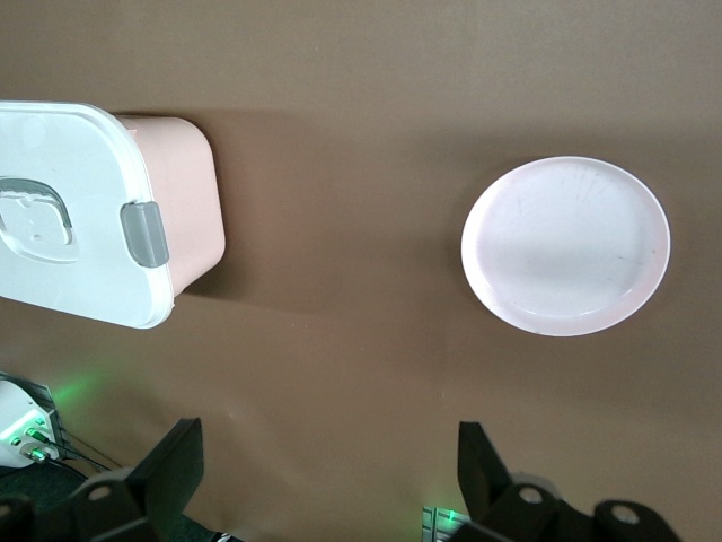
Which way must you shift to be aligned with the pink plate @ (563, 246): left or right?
right

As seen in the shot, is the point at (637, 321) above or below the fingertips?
above

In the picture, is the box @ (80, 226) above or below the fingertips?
above

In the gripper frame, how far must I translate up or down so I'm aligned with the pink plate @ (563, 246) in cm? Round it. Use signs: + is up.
5

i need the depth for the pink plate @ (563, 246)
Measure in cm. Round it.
43

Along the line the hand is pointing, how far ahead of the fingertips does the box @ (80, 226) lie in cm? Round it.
30

